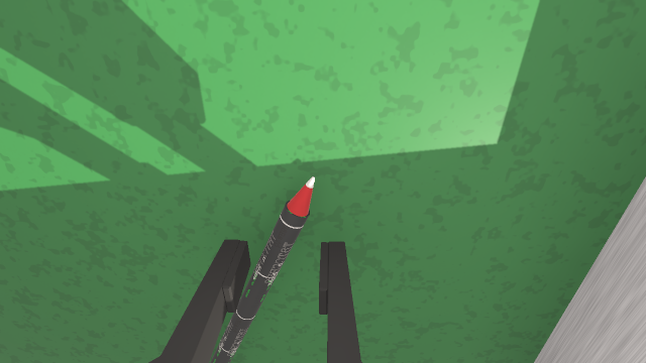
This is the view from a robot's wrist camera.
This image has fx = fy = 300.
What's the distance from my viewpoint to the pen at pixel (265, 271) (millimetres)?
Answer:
106 millimetres
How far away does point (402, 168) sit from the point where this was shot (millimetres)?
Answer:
93 millimetres
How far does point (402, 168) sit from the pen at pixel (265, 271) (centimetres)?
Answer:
5.8 centimetres
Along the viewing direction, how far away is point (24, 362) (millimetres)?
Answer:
156 millimetres
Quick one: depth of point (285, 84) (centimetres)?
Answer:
8.1 centimetres
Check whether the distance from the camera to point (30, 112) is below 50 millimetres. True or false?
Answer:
False
